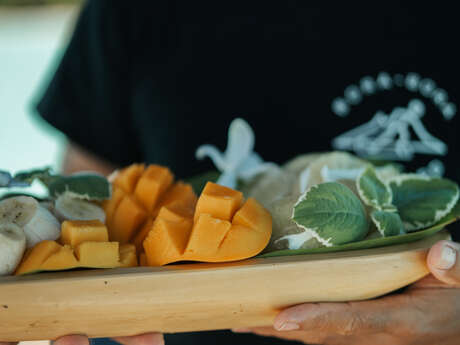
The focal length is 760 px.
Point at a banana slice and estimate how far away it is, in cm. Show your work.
Pixel: (77, 209)
Edge pixels: (54, 205), (104, 214)
Size in pixels = √((104 − 54)² + (214 − 205)²) = 51 px
True size ≈ 3.4 cm
Distance from the camera = focal length × true size / size in pixels = 760 × 3.4 / 51 = 50.7 cm
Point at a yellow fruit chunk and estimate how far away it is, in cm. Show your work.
Pixel: (210, 229)
Edge pixels: (144, 243), (271, 218)
Size in pixels = √((271 − 144)² + (243 − 218)²) = 129 px
True size ≈ 8.2 cm
Distance from the camera = focal length × true size / size in pixels = 760 × 8.2 / 129 = 48.3 cm
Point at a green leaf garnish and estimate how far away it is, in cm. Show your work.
Pixel: (331, 214)
Edge pixels: (298, 201), (368, 229)
Size in pixels = √((368 − 298)² + (229 − 201)²) = 75 px
True size ≈ 4.9 cm
Distance from the camera = focal length × true size / size in pixels = 760 × 4.9 / 75 = 49.7 cm
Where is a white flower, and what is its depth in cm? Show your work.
Pixel: (236, 155)
Edge pixels: (230, 187), (242, 119)
Size in pixels = √((242 − 230)² + (187 − 119)²) = 69 px
True size ≈ 5.5 cm
Distance from the camera = focal length × true size / size in pixels = 760 × 5.5 / 69 = 60.6 cm
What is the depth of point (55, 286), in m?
0.460
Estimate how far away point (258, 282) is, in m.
0.479
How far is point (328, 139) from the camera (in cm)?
71.9
